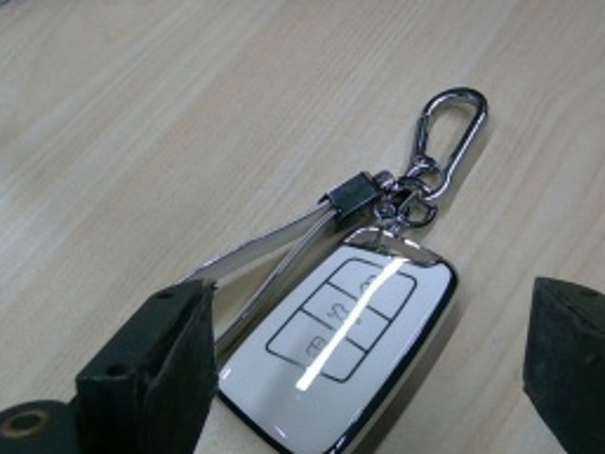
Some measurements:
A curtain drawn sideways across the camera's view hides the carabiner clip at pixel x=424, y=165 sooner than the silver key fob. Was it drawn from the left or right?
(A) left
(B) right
(B)
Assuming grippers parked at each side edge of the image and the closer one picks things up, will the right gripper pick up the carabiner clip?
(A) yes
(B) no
(A)
